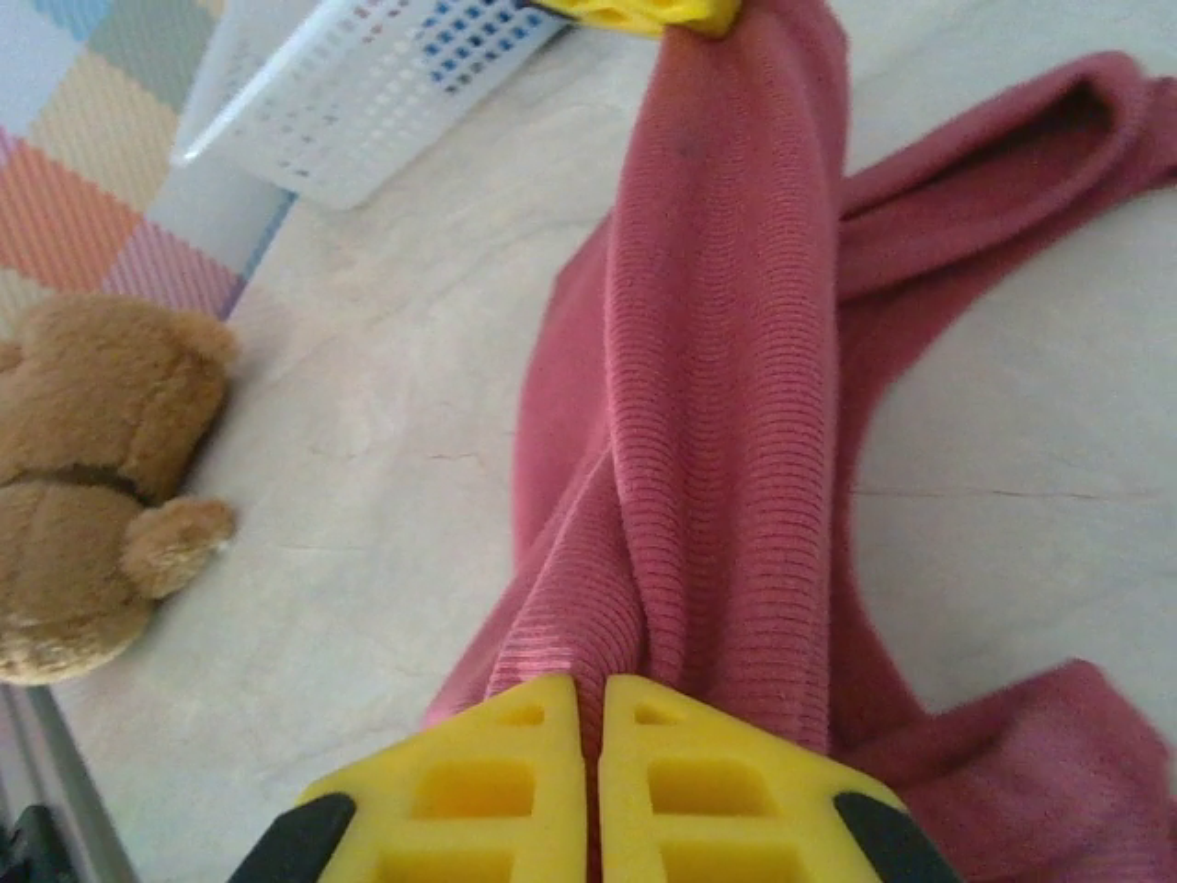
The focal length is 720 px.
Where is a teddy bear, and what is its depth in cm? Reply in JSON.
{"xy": [113, 381], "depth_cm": 42.7}
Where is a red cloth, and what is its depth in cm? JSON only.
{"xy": [732, 322], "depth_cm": 12.9}
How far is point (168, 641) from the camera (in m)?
0.407
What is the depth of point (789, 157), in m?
0.145
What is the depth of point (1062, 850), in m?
0.130
